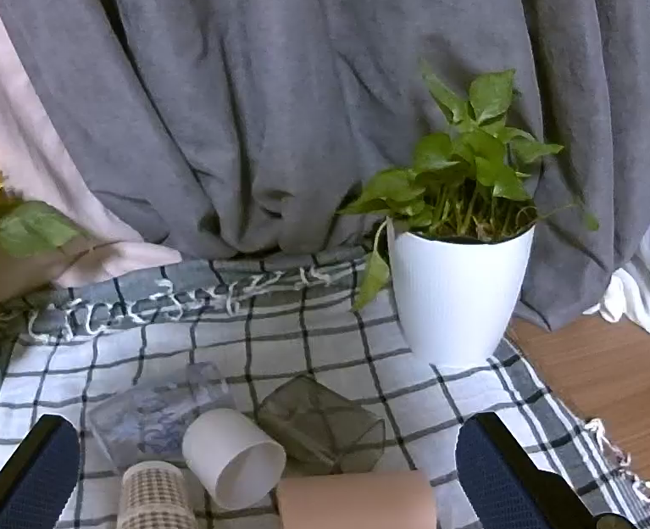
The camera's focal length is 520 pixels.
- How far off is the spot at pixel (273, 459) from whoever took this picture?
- around 38.6 centimetres
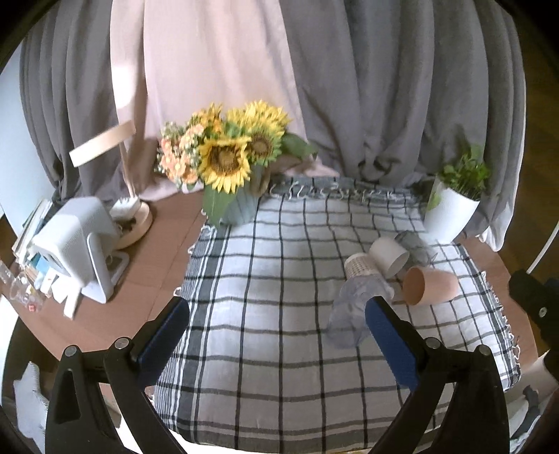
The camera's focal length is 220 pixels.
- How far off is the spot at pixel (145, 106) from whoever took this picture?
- around 45.4 centimetres
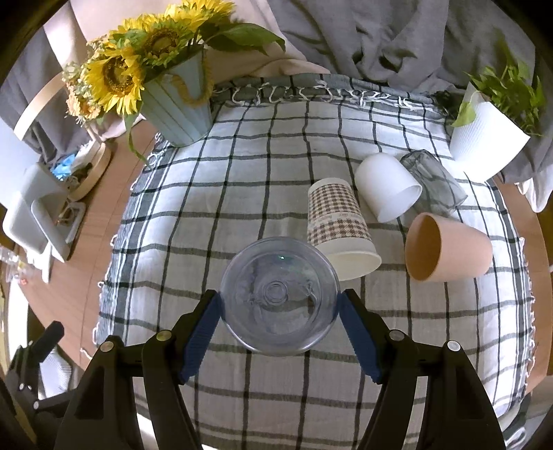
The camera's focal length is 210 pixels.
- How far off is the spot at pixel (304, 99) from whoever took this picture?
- around 35.3 centimetres
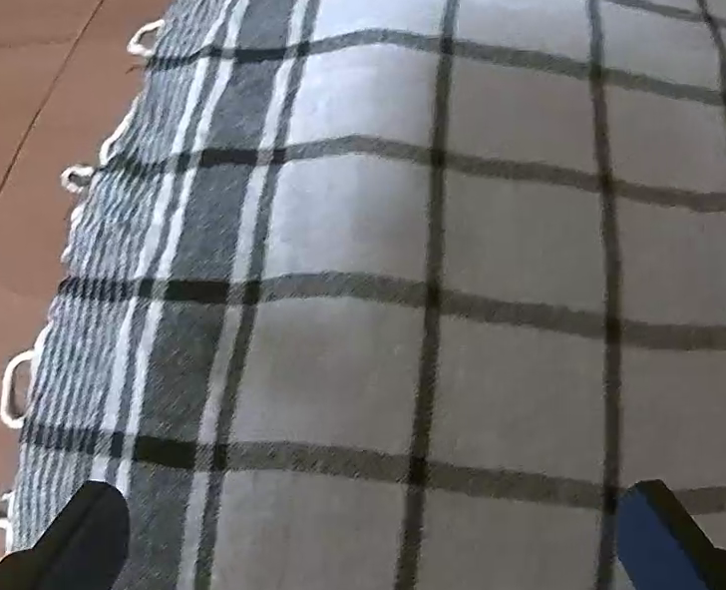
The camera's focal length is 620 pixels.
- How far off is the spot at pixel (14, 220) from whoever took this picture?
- around 22.2 centimetres
